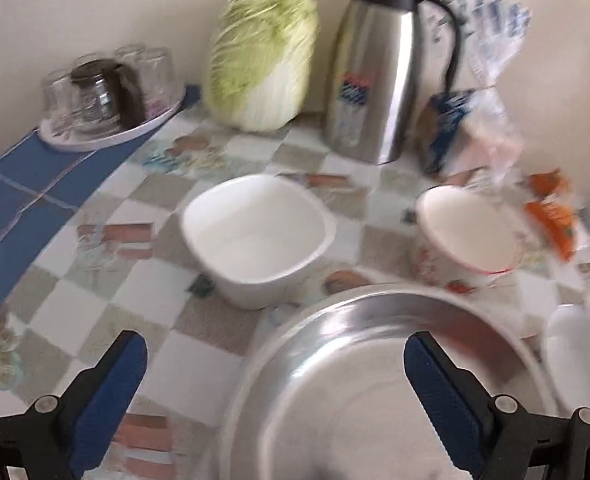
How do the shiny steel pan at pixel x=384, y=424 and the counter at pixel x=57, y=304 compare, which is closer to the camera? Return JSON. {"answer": "shiny steel pan"}
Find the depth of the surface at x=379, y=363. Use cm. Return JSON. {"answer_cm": 21.8}
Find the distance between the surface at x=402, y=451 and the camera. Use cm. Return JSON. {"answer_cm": 18.2}
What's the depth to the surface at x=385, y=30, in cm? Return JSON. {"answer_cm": 32.9}
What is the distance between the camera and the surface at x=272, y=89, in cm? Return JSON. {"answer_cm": 38.8}
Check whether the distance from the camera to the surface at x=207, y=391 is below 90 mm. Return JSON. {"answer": false}
